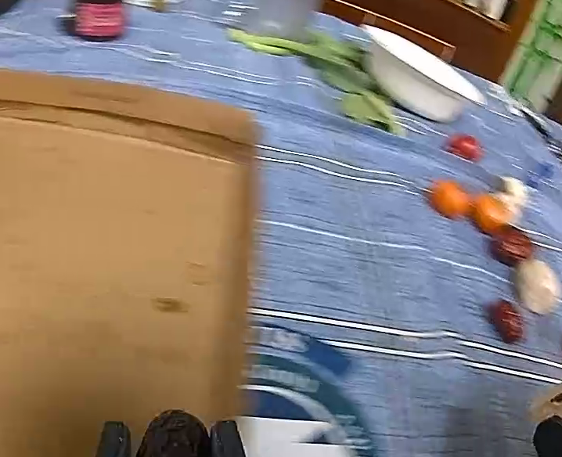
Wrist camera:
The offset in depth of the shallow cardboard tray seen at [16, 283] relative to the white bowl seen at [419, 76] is -26.4 cm.
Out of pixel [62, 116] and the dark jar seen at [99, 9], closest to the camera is pixel [62, 116].
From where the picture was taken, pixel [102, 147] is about 30.2 cm away.
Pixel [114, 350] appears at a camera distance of 19.6 cm.
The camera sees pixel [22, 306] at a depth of 19.5 cm.
